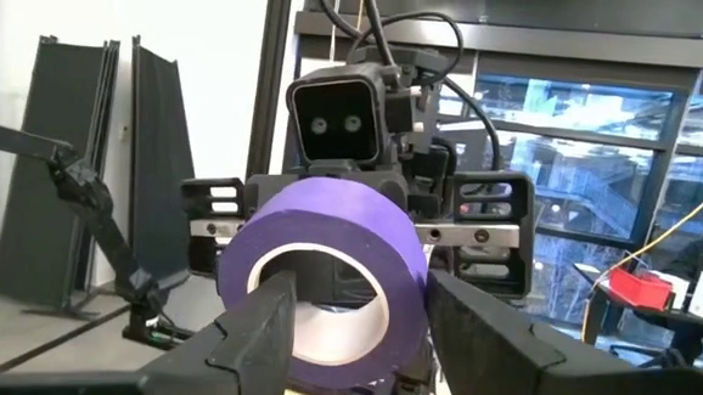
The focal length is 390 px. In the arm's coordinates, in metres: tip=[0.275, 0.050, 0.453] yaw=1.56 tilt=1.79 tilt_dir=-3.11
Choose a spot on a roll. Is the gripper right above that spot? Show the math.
Roll: at (335, 242)
Going straight down, the gripper lands at: (366, 283)
Offset right in the image ≈ -0.011 m
Offset up in the image ≈ -0.001 m
Image right, in the arm's axes = (cos(yaw), sin(yaw)) = (cos(1.56), sin(1.56)) = (0.011, 1.000)
Image up, in the arm's axes = (-sin(yaw), cos(yaw)) = (-1.000, 0.011)
Move = offset right · image right + offset up · image up = -0.011 · (0.011, 1.000) + (-0.001) · (-1.000, 0.011) = (0.001, -0.011) m
Target = tip + move = (0.275, 0.050) + (0.001, -0.011) = (0.276, 0.039) m
Length of the move = √(0.001² + (-0.011)²) = 0.011 m
Lined up (within 0.02 m)? 0.011 < 0.02, so yes
